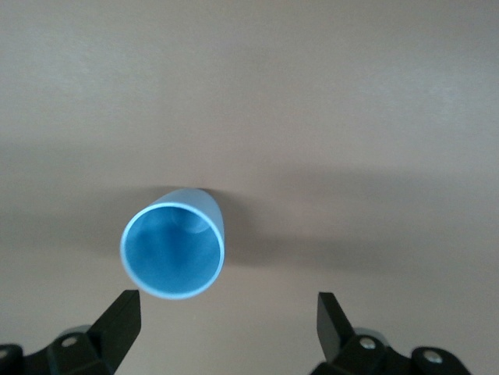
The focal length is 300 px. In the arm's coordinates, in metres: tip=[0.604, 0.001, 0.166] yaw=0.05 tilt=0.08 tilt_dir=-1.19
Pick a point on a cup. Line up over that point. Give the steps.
Cup: pixel (173, 250)
Where the gripper would land: (235, 213)
Gap right in the image ≈ -0.060 m
Gap up in the image ≈ -0.025 m
Image right, in the arm's axes = (cos(yaw), sin(yaw)) = (cos(0.05), sin(0.05)) = (0.999, 0.050)
Image up, in the arm's axes = (-sin(yaw), cos(yaw)) = (-0.050, 0.999)
Move = gap right × image right + gap up × image up = -0.060 × (0.999, 0.050) + (-0.025) × (-0.050, 0.999) = (-0.059, -0.028) m
Goal = tip + move = (0.604, 0.001) + (-0.059, -0.028) = (0.545, -0.027) m
Distance to move = √((-0.059)² + (-0.028)²) = 0.065 m
Already lined up (within 0.02 m)? 0.065 ≥ 0.02, so no
